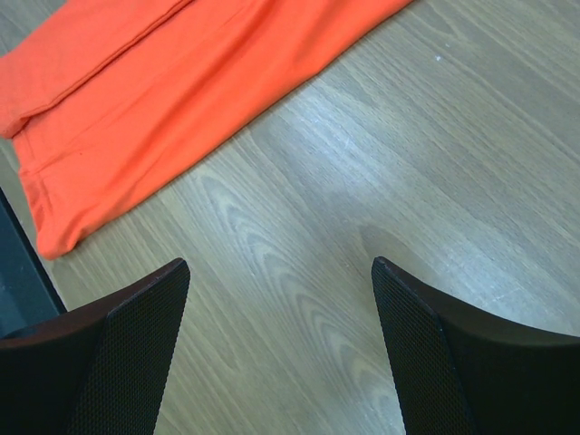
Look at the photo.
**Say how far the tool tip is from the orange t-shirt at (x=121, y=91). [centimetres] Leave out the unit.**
27.9

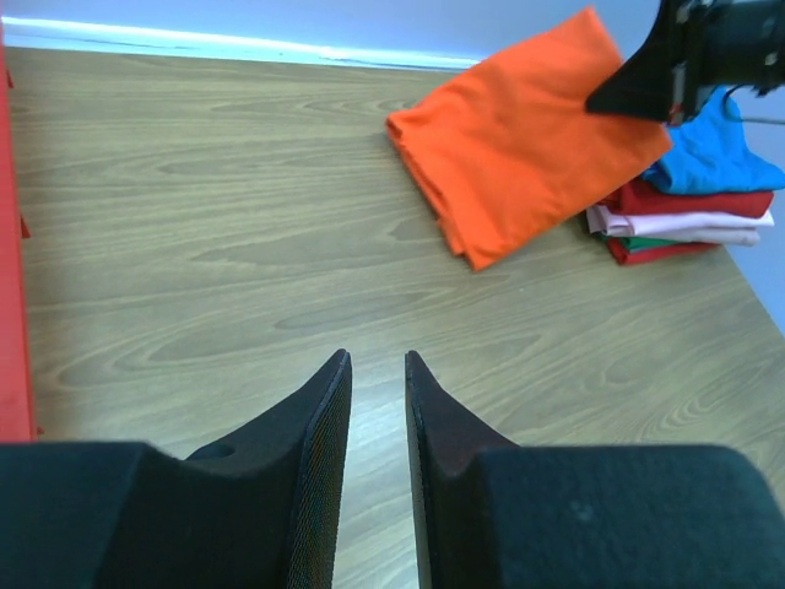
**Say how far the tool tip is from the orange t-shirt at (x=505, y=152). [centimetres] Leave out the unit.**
39.9

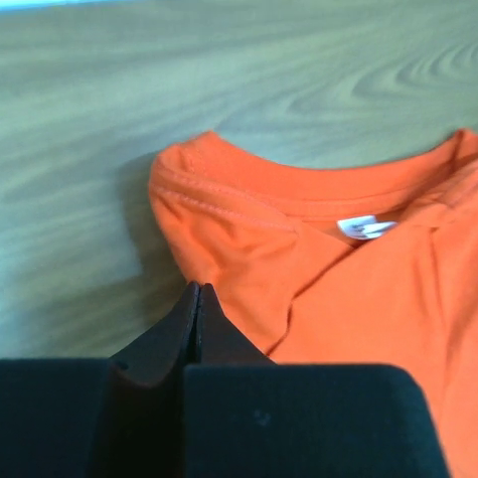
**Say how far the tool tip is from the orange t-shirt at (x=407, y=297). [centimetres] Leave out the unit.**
14.7

